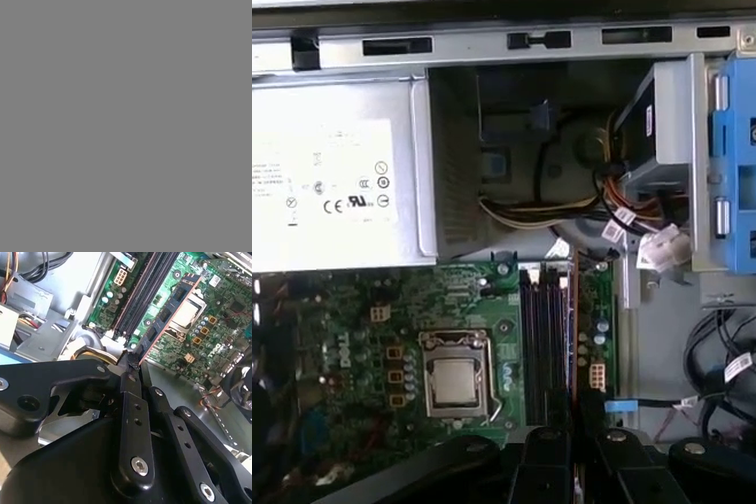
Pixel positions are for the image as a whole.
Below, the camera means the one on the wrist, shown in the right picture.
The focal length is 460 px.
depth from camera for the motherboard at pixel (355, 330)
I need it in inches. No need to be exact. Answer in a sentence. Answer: The motherboard at pixel (355, 330) lies at roughly 14 inches from the camera.
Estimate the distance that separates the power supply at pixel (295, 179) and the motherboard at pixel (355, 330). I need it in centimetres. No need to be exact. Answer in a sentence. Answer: The 3D distance between the power supply at pixel (295, 179) and the motherboard at pixel (355, 330) comes to 18 centimetres.
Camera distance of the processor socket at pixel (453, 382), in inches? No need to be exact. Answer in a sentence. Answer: The estimated depth of the processor socket at pixel (453, 382) from the camera is 13 inches.
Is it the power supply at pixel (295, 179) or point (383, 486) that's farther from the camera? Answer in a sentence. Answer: When the power supply at pixel (295, 179) and point (383, 486) are compared by camera distance, the farther is the power supply at pixel (295, 179).
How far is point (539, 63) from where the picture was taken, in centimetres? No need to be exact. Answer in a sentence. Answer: Looking through the camera, point (539, 63) is about 18 centimetres away.
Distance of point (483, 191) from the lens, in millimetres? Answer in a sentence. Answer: Point (483, 191) has a depth from the camera of 340 millimetres.
